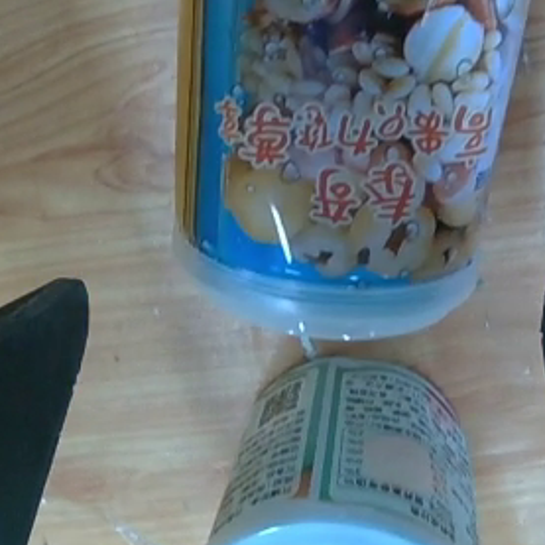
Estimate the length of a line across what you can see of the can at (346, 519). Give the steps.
Real span ≈ 5.8 cm
Opposite edges: (217, 519), (475, 519)
Span in pixels = 475 - 217 = 258 px
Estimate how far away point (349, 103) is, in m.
0.131
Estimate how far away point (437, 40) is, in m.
0.129
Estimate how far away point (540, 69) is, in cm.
18.7
